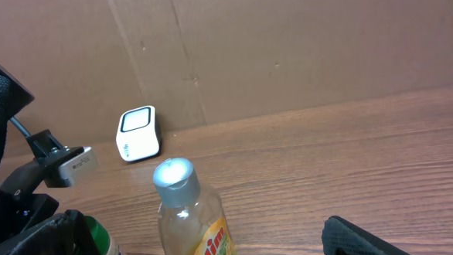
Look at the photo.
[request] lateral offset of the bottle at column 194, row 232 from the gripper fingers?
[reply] Left by 7 mm.
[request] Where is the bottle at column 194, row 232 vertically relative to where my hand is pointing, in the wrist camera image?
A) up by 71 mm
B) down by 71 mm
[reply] B
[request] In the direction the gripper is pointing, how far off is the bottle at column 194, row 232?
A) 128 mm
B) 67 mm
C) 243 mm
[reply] B
